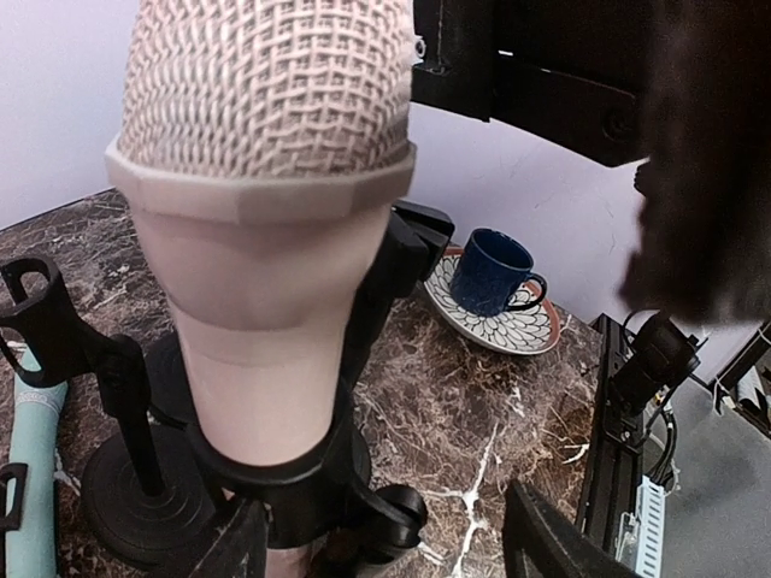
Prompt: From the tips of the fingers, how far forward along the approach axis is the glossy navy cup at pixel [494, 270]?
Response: Estimated 38.5 cm.

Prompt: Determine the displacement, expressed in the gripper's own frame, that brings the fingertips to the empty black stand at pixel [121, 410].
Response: You'd move 11.5 cm to the left, 2.4 cm down and 5.6 cm forward.

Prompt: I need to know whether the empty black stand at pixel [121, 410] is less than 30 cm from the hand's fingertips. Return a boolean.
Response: True

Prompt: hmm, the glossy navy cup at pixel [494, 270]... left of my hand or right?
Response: The answer is right.

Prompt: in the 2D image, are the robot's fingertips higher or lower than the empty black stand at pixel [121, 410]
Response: In the 2D image, the robot's fingertips appear lower than the empty black stand at pixel [121, 410].

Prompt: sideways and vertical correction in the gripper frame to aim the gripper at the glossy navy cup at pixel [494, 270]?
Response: The alignment correction needed for the glossy navy cup at pixel [494, 270] in the gripper's own frame is 13.7 cm to the right and 8.4 cm down.

